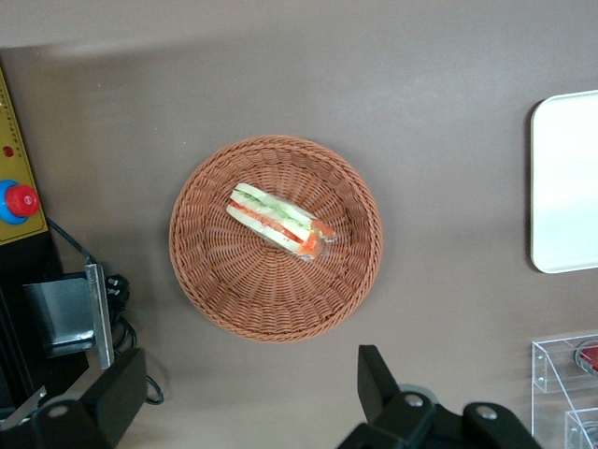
In order to align with the basket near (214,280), should the arm translate left or right? Answer in a sentence. Answer: For alignment with the basket, the direction of travel is left.
How far away is the sandwich from the hand's fingertips? In inches, please. Answer in a sentence. Answer: Right now, the sandwich is 11.2 inches from the gripper tips.
If the end effector travels 29 inches straight along where it's pointed, does it stop short of the basket? True or false? Answer: false
